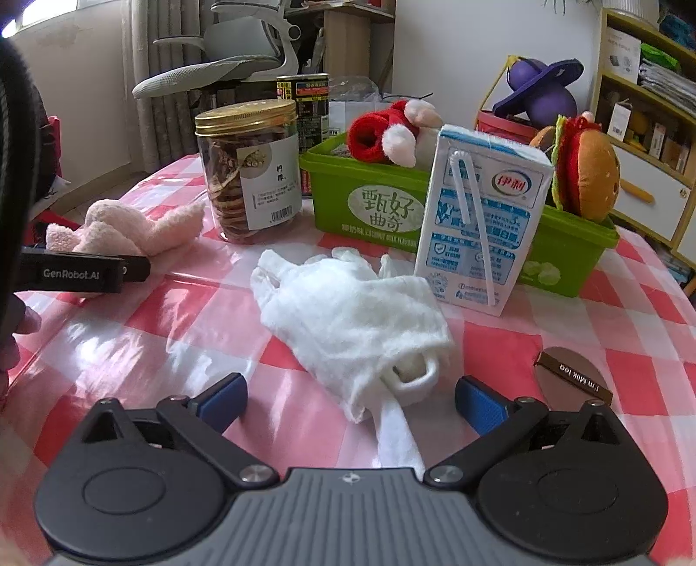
Ranking the point at (x=471, y=230) and the point at (x=566, y=539) by distance from the camera, which comes out farther?
the point at (x=471, y=230)
Ranking the point at (x=244, y=92) and the point at (x=554, y=438) by distance from the camera, which comes out farther?
the point at (x=244, y=92)
Ranking the point at (x=209, y=429) and the point at (x=443, y=90) by distance from the camera, which comes out farther?
the point at (x=443, y=90)
Tell me the distance between the point at (x=443, y=90) and the point at (x=209, y=429). Answer in cm.
137.1cm
